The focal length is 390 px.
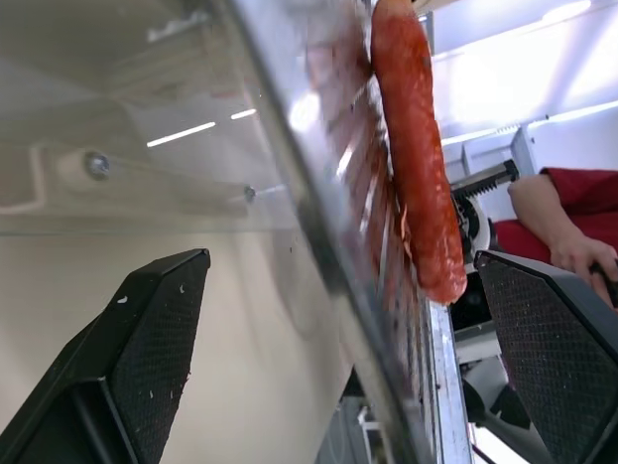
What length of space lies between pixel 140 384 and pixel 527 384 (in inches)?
2.90

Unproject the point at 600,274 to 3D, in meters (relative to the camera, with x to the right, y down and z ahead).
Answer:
(0.442, 0.065, 0.587)

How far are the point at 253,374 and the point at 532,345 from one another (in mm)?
190

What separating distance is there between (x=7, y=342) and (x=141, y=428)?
7.8 centimetres

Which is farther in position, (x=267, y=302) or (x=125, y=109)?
(x=267, y=302)

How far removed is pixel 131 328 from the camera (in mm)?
63

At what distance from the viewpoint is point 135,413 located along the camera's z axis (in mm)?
62

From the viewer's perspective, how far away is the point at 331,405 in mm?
350

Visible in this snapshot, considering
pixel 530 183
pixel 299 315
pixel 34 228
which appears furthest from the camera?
pixel 530 183

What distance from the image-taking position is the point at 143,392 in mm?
65

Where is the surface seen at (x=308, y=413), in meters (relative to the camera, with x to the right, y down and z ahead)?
(-0.001, 0.140, 0.300)

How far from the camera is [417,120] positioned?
139mm

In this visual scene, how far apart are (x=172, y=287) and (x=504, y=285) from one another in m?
0.072

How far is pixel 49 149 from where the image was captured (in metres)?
0.134

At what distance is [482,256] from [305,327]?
245mm

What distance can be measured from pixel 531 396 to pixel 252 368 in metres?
0.188

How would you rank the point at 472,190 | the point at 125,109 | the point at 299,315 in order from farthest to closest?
the point at 299,315, the point at 472,190, the point at 125,109

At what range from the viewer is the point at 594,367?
6.0 cm

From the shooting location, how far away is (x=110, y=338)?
0.203 feet

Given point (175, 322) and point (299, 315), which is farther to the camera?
point (299, 315)

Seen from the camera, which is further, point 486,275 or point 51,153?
point 51,153

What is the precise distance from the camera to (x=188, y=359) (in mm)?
86

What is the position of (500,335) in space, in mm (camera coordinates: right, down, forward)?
(45, 24, 90)
